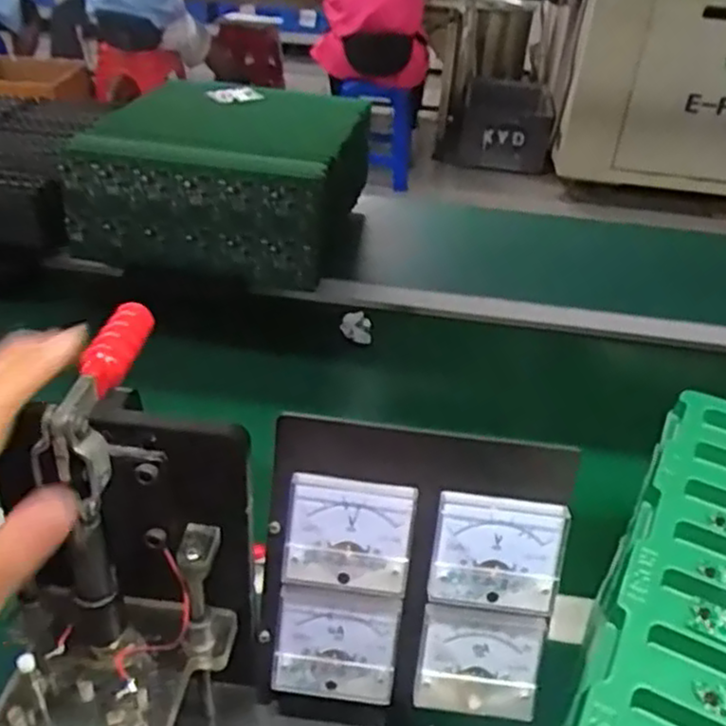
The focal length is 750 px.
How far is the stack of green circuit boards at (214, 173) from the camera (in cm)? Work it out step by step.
Edge pixels: (61, 154), (358, 198)
True size ≈ 38.8 cm
Size in the image = √((358 − 61)² + (198 − 154)²) = 300 px
Distance = focal length × true size / size in the image = 750 × 38.8 / 300 = 97.0 cm
